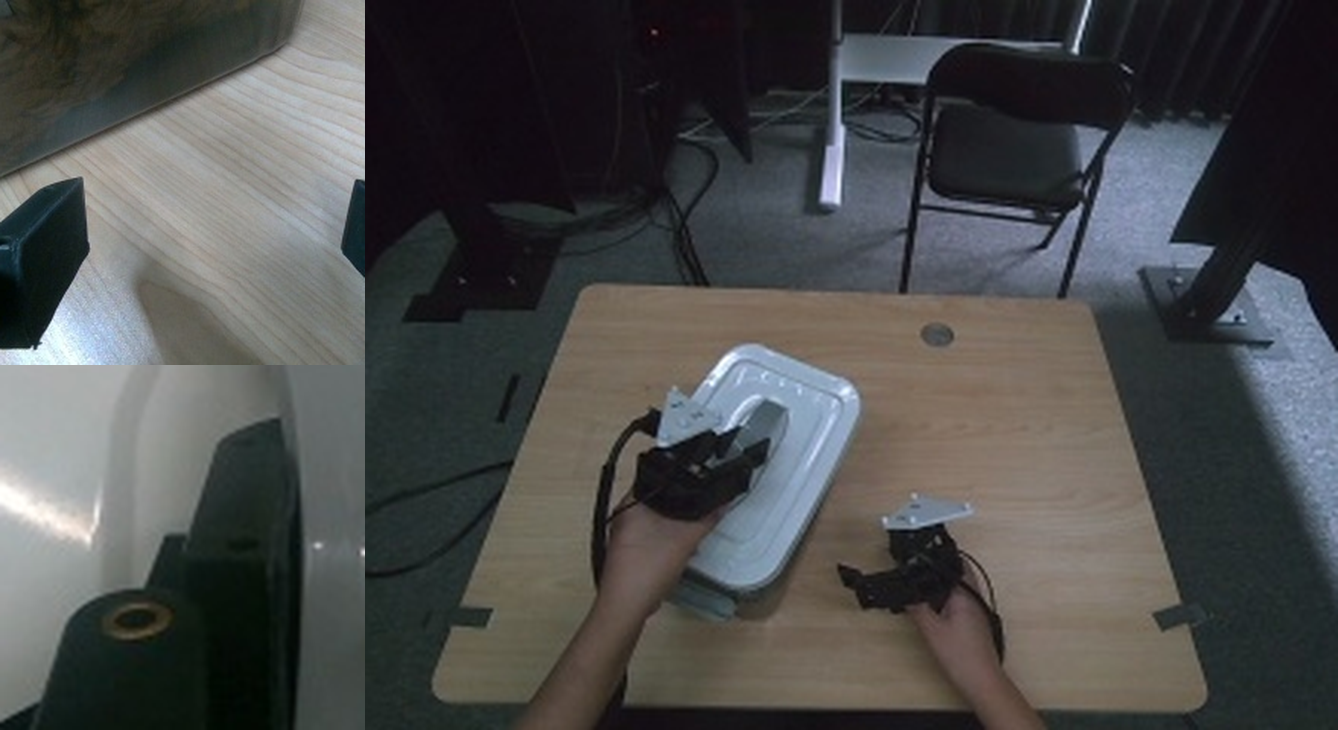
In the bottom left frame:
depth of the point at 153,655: 6.8 cm
